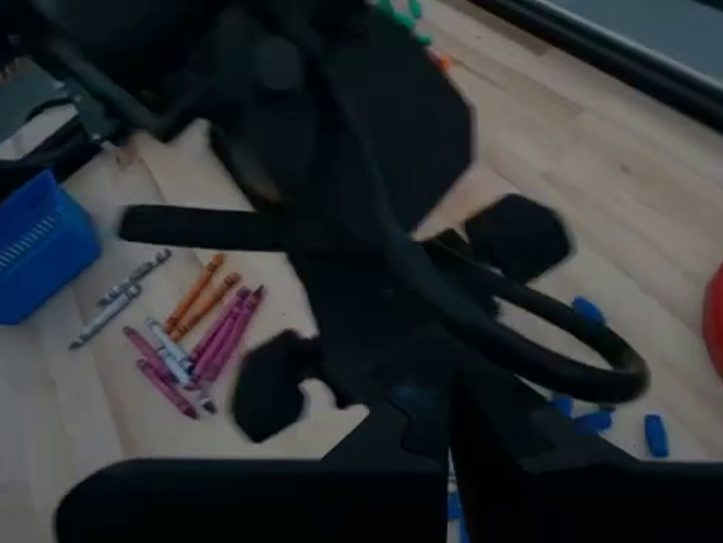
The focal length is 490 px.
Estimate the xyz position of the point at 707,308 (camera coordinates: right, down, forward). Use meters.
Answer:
(0.217, 0.023, 0.291)

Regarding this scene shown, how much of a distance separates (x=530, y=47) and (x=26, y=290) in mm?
563

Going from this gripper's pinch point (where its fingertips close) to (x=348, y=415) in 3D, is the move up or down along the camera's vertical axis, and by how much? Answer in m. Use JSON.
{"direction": "down", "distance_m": 0.087}

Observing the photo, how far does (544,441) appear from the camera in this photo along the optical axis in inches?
2.42

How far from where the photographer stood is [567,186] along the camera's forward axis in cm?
37.7

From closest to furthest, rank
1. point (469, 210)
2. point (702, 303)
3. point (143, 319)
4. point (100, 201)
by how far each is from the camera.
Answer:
point (702, 303) → point (469, 210) → point (143, 319) → point (100, 201)

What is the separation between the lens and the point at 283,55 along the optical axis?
0.429 feet

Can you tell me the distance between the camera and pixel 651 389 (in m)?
0.29

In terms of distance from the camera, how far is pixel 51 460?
452 millimetres

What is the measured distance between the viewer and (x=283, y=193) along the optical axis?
0.14 meters

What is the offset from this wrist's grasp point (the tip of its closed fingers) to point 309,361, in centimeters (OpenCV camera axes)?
(-4.5, 2.7, 14.9)

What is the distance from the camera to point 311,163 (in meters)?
0.14

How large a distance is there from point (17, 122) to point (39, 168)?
20.7 centimetres

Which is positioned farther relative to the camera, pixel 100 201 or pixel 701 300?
pixel 100 201

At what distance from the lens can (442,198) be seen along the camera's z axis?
149 millimetres

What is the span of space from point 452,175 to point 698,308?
25.0 cm

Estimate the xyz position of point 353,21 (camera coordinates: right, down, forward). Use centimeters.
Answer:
(-0.2, -6.9, 13.5)

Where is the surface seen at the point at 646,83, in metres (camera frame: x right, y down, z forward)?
(0.230, -0.151, 0.377)

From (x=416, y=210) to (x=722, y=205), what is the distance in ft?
0.97

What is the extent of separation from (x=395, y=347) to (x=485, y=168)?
0.926 feet

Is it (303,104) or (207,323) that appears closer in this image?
(303,104)

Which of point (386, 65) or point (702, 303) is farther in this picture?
point (702, 303)

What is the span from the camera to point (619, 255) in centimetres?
33.6

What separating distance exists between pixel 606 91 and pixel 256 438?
1.256ft

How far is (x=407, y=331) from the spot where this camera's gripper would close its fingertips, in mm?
65

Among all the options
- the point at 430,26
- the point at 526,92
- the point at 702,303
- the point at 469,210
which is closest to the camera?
the point at 702,303

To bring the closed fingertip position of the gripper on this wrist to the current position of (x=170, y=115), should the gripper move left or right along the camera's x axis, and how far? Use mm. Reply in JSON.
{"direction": "left", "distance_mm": 83}
